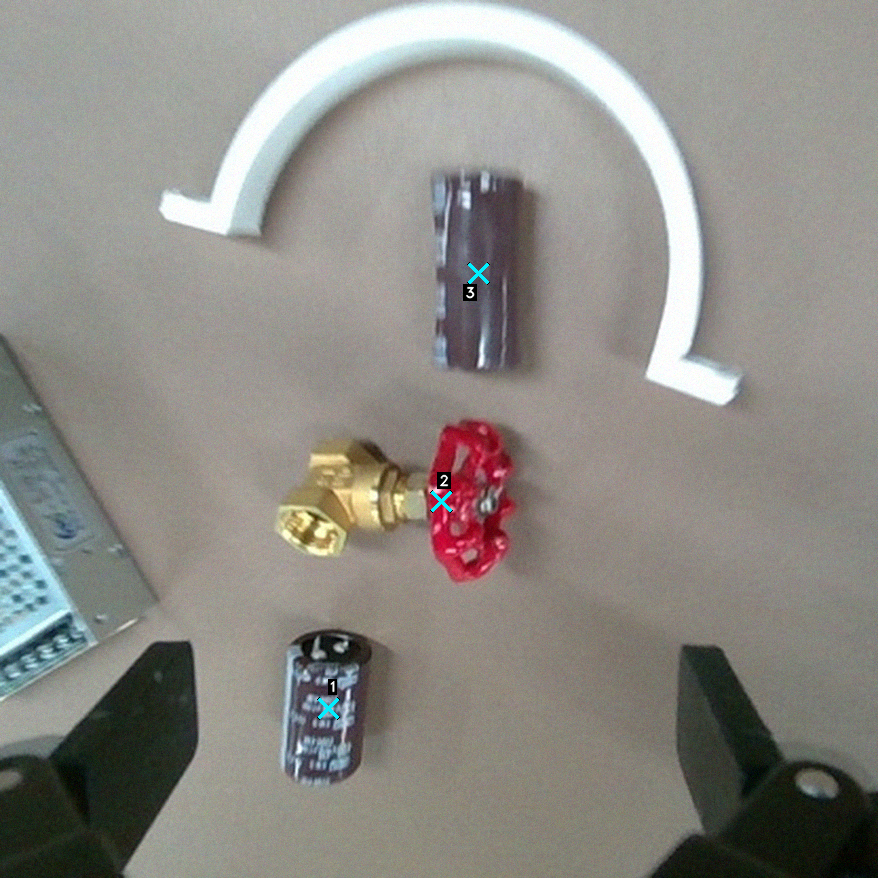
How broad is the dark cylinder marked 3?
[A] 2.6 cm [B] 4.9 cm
A
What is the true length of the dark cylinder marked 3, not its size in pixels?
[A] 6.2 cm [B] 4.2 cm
A
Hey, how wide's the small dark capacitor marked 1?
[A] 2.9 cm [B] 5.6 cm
A
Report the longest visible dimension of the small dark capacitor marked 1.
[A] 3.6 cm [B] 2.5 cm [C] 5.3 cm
C
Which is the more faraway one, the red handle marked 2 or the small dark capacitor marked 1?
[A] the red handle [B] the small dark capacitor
B
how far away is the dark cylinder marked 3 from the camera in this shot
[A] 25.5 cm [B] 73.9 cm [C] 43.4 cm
A
